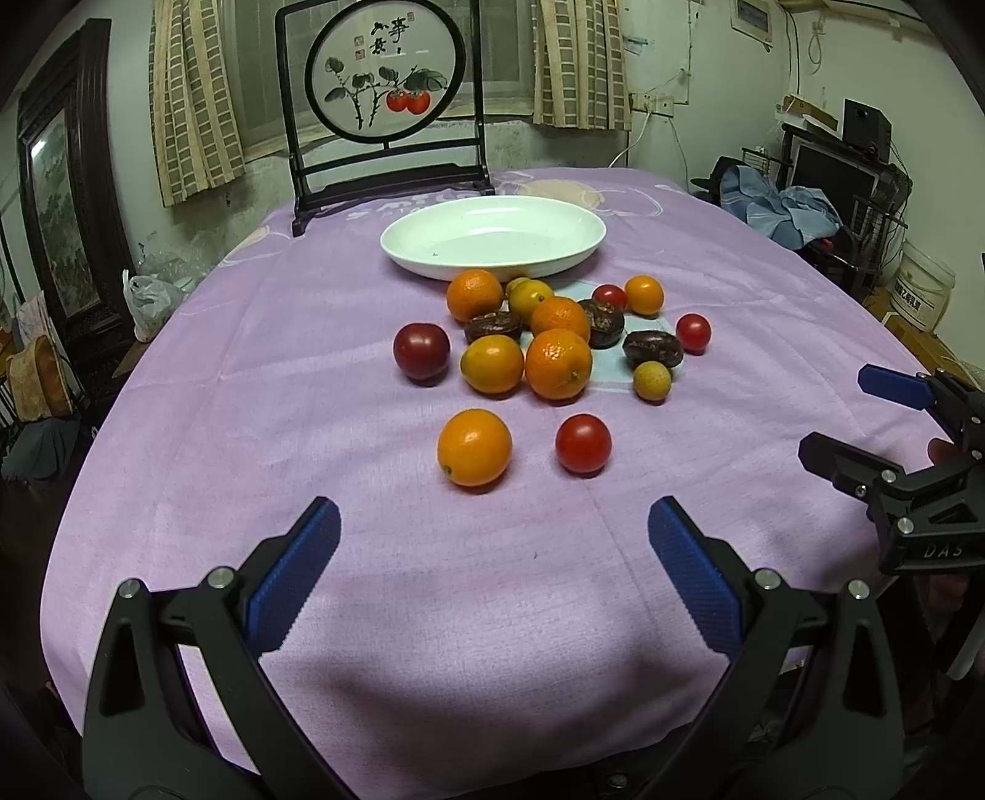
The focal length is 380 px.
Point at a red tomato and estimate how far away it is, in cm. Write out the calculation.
Pixel: (583, 442)
Edge pixels: (583, 414), (583, 474)
Span in pixels = 474 - 414 = 60 px
Physical span: about 3.1 cm
Depth = focal length * physical span / span in pixels = 380 * 3.1 / 60 = 19.6 cm
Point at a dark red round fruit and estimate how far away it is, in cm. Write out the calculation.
Pixel: (422, 348)
Edge pixels: (421, 323), (421, 380)
Span in pixels = 380 - 323 = 57 px
Physical span: about 3.7 cm
Depth = focal length * physical span / span in pixels = 380 * 3.7 / 57 = 24.7 cm
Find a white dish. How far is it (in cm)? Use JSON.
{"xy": [511, 237], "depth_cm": 44.1}
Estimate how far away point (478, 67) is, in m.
0.475
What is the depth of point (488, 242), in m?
0.427
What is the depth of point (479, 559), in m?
0.159
